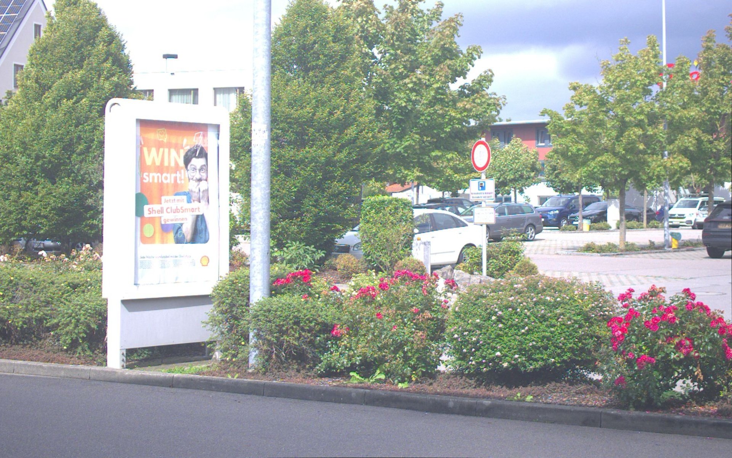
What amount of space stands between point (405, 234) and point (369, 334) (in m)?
13.5

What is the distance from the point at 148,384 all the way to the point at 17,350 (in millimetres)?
2565

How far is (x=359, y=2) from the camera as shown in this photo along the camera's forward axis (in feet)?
105

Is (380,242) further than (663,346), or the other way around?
(380,242)

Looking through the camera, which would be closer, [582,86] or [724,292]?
[724,292]

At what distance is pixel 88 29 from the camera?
108ft

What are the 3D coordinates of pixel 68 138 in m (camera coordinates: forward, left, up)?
(32.10, 7.26, 2.10)

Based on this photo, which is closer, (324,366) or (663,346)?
(663,346)

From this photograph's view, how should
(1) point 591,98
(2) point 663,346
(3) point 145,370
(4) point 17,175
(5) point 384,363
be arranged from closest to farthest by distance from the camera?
(2) point 663,346 → (5) point 384,363 → (3) point 145,370 → (4) point 17,175 → (1) point 591,98

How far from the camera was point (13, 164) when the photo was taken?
33.0m

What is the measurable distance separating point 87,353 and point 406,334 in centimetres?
434

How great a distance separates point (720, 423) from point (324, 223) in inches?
730

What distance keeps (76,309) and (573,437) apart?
6474mm

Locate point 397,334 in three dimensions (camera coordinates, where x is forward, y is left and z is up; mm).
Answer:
(10868, -284, -909)

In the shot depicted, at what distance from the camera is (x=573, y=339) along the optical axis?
402 inches

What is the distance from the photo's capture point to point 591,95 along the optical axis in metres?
40.2

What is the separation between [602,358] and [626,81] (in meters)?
29.2

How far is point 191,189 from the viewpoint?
1355cm

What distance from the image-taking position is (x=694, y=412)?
953 cm

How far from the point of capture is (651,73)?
39.2 m

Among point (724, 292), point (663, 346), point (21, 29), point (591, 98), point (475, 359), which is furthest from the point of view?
point (21, 29)

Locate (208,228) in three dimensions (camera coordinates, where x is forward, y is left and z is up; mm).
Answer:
(13653, 1619, -42)

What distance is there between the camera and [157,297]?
521 inches
